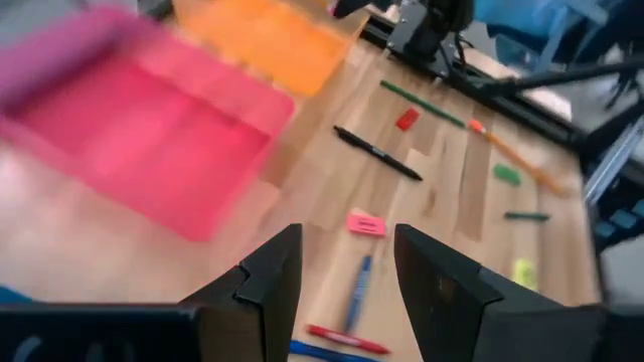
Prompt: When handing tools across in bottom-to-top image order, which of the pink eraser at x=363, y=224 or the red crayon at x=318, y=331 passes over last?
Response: the pink eraser

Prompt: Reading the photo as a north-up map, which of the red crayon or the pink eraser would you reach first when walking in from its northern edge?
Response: the pink eraser

